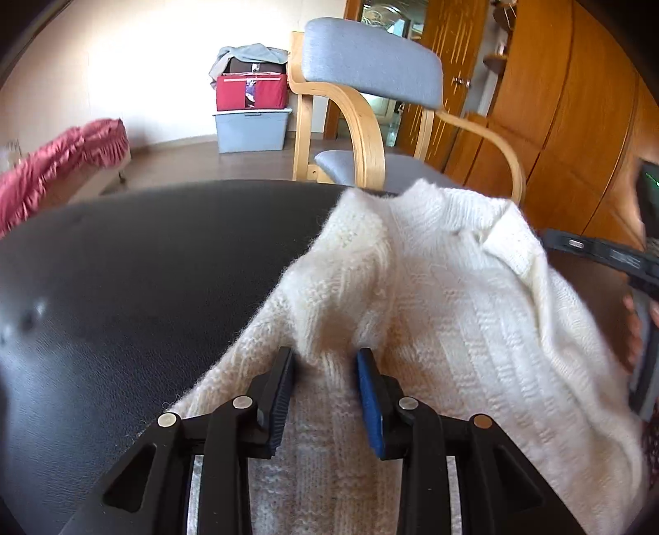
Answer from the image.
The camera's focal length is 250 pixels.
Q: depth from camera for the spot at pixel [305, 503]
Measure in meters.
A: About 0.074 meters.
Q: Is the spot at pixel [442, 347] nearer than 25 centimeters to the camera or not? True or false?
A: True.
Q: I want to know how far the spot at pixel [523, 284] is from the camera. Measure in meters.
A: 0.176 meters or so.
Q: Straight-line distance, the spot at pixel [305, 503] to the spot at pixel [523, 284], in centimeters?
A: About 23.0 centimeters.
